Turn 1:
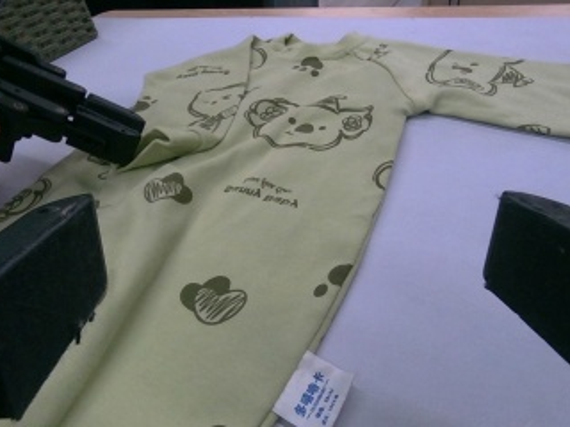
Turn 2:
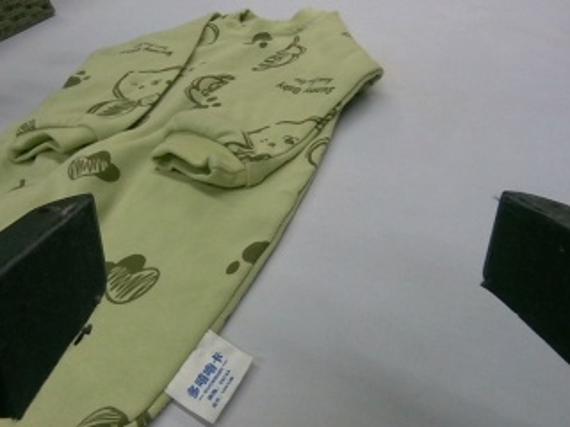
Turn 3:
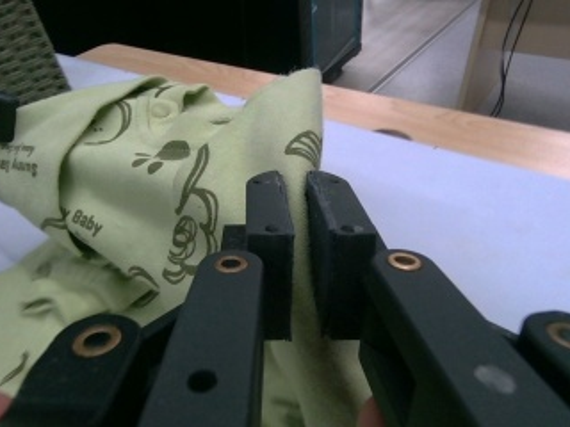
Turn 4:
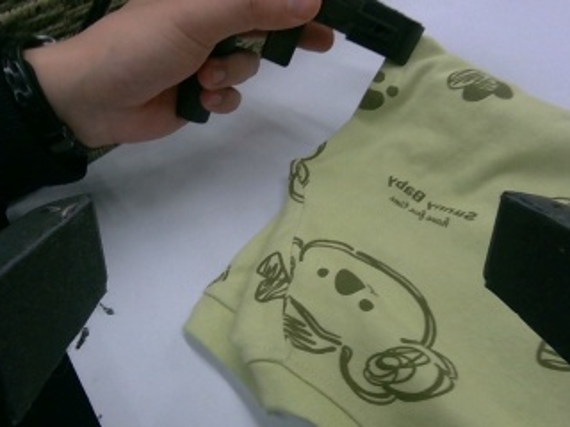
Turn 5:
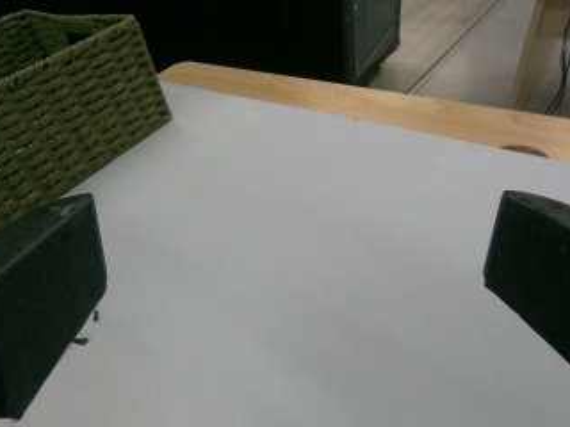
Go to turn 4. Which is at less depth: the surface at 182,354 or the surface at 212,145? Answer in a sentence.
Comparing the surface at 182,354 with the surface at 212,145, the nearer to the camera is the surface at 182,354.

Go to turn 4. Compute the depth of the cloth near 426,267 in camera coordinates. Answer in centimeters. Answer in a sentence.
The camera sees the cloth near 426,267 at a depth of 18.7 cm.

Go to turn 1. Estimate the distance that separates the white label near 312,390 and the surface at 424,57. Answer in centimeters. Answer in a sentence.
Measured point to point, the white label near 312,390 and the surface at 424,57 are 29.5 cm apart.

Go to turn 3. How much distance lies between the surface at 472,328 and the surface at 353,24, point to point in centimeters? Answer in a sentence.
Measured point to point, the surface at 472,328 and the surface at 353,24 are 211.3 cm apart.

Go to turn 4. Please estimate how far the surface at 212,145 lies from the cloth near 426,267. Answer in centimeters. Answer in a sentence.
The segment joining the surface at 212,145 and the cloth near 426,267 has a length of 19.3 cm.

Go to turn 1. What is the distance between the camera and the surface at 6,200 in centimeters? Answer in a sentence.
Along the camera's viewing axis, the surface at 6,200 is 26.5 cm out.

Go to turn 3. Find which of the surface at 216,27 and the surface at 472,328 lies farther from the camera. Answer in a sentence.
Of the surface at 216,27 and the surface at 472,328, the one sitting further away is the surface at 216,27.

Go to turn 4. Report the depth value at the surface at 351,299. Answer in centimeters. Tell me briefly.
The depth of the surface at 351,299 is 18.5 cm.

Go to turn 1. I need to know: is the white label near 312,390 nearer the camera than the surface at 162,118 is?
yes

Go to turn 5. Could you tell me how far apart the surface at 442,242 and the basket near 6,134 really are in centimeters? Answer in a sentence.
Between the surface at 442,242 and the basket near 6,134, the distance is 37.1 cm.

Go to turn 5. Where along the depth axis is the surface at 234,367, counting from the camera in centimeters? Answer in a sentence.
The z-distance from the camera to the surface at 234,367 is 22.8 cm.

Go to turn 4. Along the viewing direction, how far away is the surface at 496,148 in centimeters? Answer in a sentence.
The surface at 496,148 appears at a camera distance of 20.1 cm.

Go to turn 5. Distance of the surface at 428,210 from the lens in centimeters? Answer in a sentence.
Seen from the camera, the surface at 428,210 lies at a depth of 30.0 cm.

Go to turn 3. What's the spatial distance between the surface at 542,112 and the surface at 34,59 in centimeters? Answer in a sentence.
Taking depth into account, the surface at 542,112 and the surface at 34,59 are 174.0 cm apart.

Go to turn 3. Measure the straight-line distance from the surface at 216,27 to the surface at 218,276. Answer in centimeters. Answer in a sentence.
The real-world distance between the surface at 216,27 and the surface at 218,276 is approximately 157.2 cm.

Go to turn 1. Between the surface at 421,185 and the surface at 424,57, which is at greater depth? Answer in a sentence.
Measured from the camera, the farther of the surface at 421,185 and the surface at 424,57 is the surface at 424,57.

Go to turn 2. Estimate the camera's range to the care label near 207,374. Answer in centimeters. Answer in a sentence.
The care label near 207,374 appears at a camera distance of 13.4 cm.

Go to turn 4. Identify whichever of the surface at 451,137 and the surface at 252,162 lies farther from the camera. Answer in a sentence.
Of the surface at 451,137 and the surface at 252,162, the one farther from the camera is the surface at 252,162.

